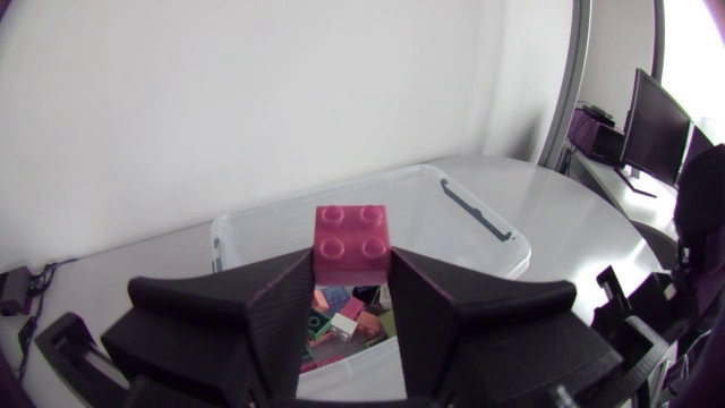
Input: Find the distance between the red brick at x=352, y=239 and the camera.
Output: Maybe 0.103m.
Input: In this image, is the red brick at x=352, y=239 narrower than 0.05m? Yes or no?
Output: yes
